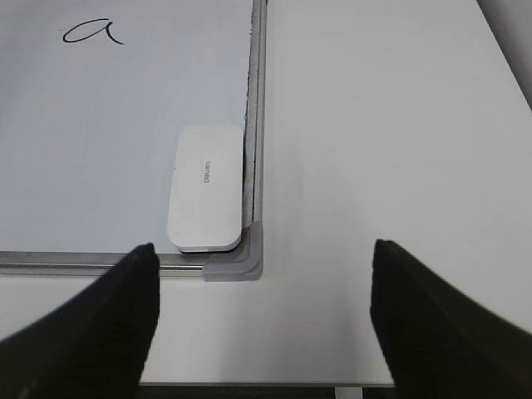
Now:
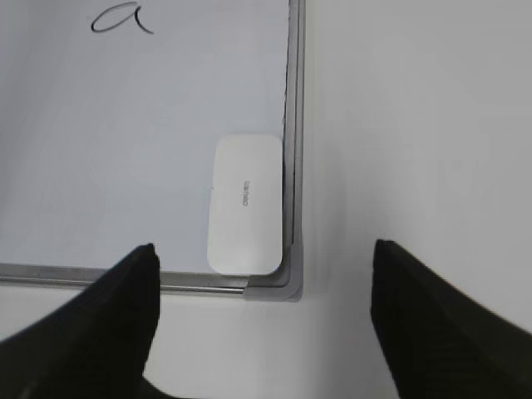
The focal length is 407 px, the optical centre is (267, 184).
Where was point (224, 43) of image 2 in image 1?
[191, 54]
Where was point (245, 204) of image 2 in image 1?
[206, 181]
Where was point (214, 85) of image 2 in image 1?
[180, 87]
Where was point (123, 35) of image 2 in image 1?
[94, 45]
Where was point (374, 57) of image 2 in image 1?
[329, 68]
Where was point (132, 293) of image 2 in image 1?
on the gripper
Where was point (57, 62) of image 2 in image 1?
[26, 67]
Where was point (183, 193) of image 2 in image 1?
[145, 180]
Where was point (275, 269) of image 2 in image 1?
[234, 242]
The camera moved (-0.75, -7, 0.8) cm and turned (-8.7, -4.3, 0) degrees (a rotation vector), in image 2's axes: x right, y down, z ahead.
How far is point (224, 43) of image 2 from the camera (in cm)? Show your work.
Match in image 1: (191, 54)
Lens distortion: small
Without the rotation = (191, 54) rotated by (8.7, 4.3, 0) degrees = (219, -16)
Disparity in y = -16 − 43 = -59 px
Pixels from centre = -16 − 184 = -200 px
Depth = (focal length × move down − pixels from centre × move ahead) ÷ disparity = (407 × (-7) − (-200) × 0.8) ÷ (-59) = (-2849 − (-160)) ÷ (-59) = -2689 ÷ (-59) = 45.6 cm
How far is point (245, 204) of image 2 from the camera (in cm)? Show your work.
Match in image 1: (206, 181)
Lens distortion: small
Without the rotation = (206, 181) rotated by (8.7, 4.3, 0) degrees = (236, 119)
Disparity in y = 119 − 204 = -85 px
Pixels from centre = 119 − 184 = -65 px
Depth = (focal length × move down − pixels from centre × move ahead) ÷ disparity = (407 × (-7) − (-65) × 0.8) ÷ (-85) = (-2849 − (-52)) ÷ (-85) = -2797 ÷ (-85) = 32.9 cm
